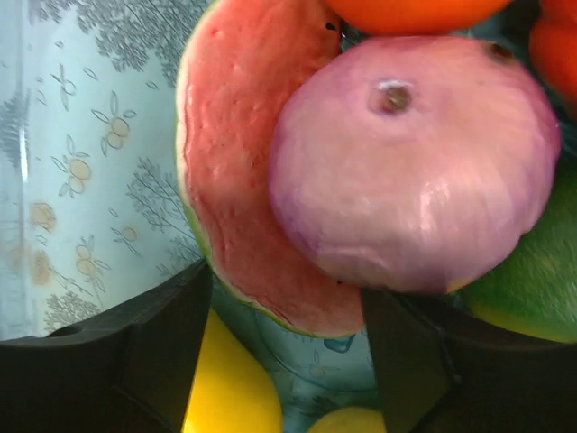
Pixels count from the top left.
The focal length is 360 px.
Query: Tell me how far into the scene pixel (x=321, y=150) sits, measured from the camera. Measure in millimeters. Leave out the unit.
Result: 82
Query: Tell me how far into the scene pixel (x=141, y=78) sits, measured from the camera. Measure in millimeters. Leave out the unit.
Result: 165
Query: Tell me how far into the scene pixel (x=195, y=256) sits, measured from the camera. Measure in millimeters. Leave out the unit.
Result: 193
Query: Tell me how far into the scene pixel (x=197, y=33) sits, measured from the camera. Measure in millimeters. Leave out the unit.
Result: 104
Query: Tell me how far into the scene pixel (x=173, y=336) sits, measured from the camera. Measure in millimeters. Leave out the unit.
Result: 99
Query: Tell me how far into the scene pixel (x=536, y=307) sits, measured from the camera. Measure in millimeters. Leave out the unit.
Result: 103
